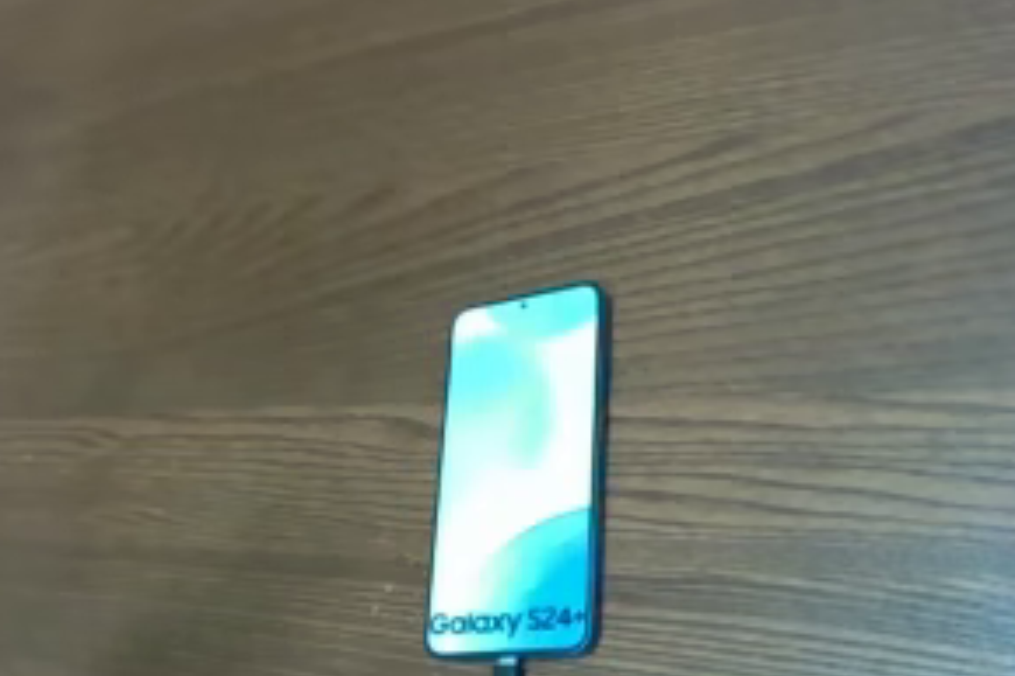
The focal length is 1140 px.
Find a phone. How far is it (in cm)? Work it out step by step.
Location: (526, 355)
Opposite edges: (511, 655), (524, 298)
Size in pixels = sqrt((524 - 511)^2 + (655 - 298)^2) = 357 px
Physical size ≈ 15.6 cm
Distance = focal length * physical size / size in pixels = 1140 * 15.6 / 357 = 49.8 cm
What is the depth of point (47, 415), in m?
0.655
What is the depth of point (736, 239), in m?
0.465
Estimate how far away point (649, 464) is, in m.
0.451
